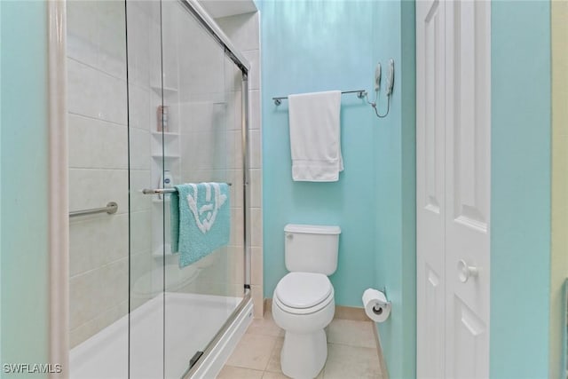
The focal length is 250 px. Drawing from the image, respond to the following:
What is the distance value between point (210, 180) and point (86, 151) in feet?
2.15

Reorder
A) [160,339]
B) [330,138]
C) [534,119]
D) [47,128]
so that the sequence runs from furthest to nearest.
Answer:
1. [330,138]
2. [160,339]
3. [47,128]
4. [534,119]

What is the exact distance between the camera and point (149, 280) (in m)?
1.34

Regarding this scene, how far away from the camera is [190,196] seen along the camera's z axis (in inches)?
49.8

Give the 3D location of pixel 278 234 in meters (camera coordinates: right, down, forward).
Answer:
(-0.05, 0.35, 1.99)

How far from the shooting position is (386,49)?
1240 millimetres

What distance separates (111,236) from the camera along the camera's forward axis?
1.44 metres

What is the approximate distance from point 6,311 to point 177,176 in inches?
42.7

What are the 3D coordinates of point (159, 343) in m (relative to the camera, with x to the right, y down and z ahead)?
(-0.62, 0.77, 1.27)

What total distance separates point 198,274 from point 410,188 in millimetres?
1300

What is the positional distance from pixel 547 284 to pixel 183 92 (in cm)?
171

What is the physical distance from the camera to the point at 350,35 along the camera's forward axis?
6.10ft

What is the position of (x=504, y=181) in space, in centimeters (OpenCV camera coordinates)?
(38, -1, 44)

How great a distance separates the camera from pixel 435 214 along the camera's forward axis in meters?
0.79

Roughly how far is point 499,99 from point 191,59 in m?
1.60

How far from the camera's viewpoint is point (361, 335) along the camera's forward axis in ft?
5.54

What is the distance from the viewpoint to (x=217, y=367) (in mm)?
1368

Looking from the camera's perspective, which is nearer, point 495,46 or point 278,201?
point 495,46

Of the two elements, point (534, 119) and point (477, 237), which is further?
point (477, 237)

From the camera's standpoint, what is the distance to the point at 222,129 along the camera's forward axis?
1.81 m

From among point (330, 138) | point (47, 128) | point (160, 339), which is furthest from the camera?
point (330, 138)

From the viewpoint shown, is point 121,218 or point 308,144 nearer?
point 121,218

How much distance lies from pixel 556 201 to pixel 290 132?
64.2 inches
